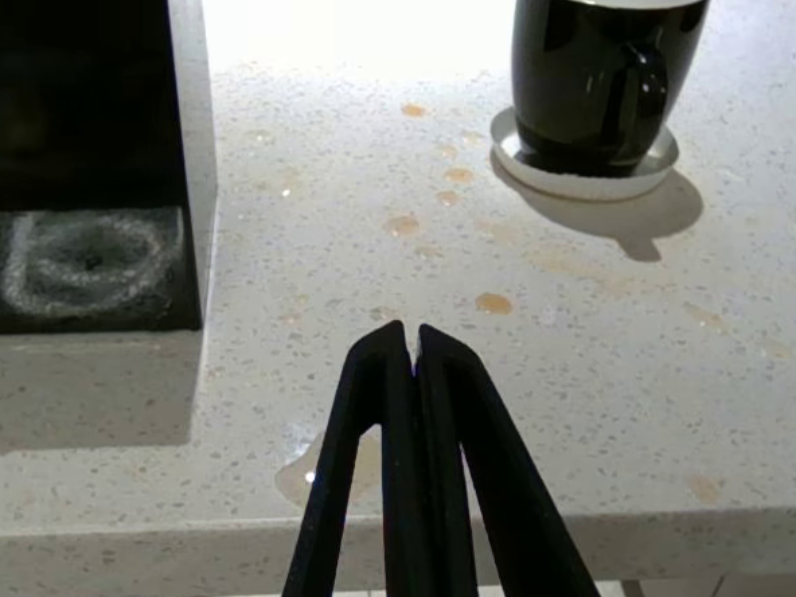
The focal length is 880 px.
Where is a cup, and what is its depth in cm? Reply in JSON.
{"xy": [607, 2], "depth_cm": 41.3}
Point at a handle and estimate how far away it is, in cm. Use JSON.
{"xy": [636, 105], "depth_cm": 43.0}
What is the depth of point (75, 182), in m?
0.330
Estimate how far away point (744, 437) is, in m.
0.334
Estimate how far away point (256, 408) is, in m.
0.347
